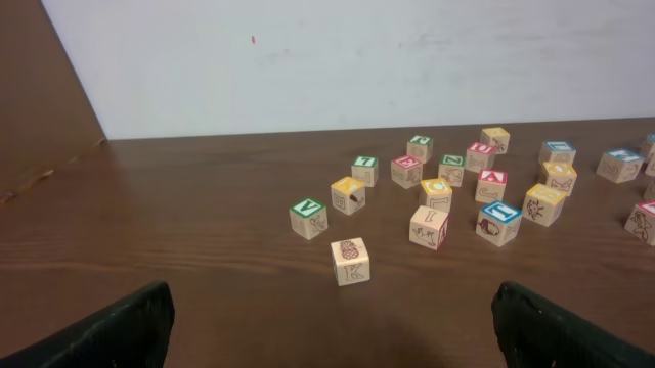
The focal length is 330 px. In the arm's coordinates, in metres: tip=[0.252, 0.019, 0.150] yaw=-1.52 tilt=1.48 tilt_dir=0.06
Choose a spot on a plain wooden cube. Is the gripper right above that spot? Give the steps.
Plain wooden cube: pixel (351, 262)
Spot straight below the gripper: below the image
Offset right in the image: about 0.011 m
Offset up in the image: about 0.150 m
Image right, in the arm's axes = (cos(yaw), sin(yaw)) = (cos(-1.52), sin(-1.52)) = (0.051, -0.999)
Image up, in the arm's axes = (-sin(yaw), cos(yaw)) = (0.999, 0.051)
Move = offset right * image right + offset up * image up = 0.011 * (0.051, -0.999) + 0.150 * (0.999, 0.051) = (0.150, -0.003) m
New position = tip + move = (0.252, 0.019) + (0.150, -0.003) = (0.402, 0.016) m
Length of the move = sqrt(0.150^2 + (-0.003)^2) = 0.150 m
Lined up (within 0.02 m)? 0.150 >= 0.02, so no
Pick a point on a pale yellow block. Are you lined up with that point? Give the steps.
Pale yellow block: pixel (435, 198)
Spot straight below the gripper: below the image
Offset right in the image: about 0.108 m
Offset up in the image: about 0.243 m
Image right, in the arm's axes = (cos(yaw), sin(yaw)) = (cos(-1.52), sin(-1.52)) = (0.051, -0.999)
Image up, in the arm's axes = (-sin(yaw), cos(yaw)) = (0.999, 0.051)
Move = offset right * image right + offset up * image up = 0.108 * (0.051, -0.999) + 0.243 * (0.999, 0.051) = (0.248, -0.095) m
New position = tip + move = (0.252, 0.019) + (0.248, -0.095) = (0.500, -0.076) m
Length of the move = sqrt(0.248^2 + (-0.095)^2) = 0.266 m
Lined up (within 0.02 m)? 0.266 >= 0.02, so no
